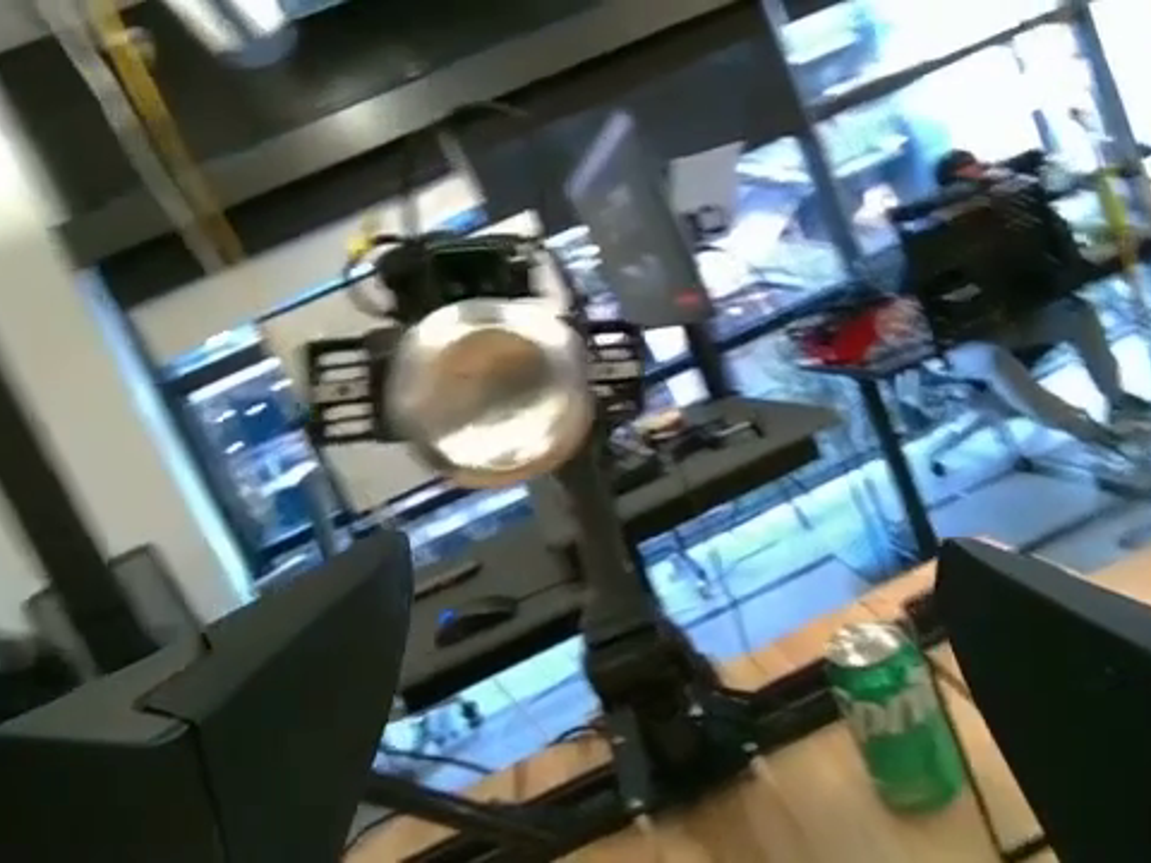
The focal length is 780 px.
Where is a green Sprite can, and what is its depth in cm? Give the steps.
Pixel: (876, 667)
Endpoints: (859, 624), (930, 809)
Apparent size = sqrt((930 - 859)**2 + (809 - 624)**2) = 198 px
Real size ~ 13.3 cm
Depth = focal length * real size / apparent size = 780 * 13.3 / 198 = 52.4 cm
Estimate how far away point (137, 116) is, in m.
3.19
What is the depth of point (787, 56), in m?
3.54
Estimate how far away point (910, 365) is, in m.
2.33
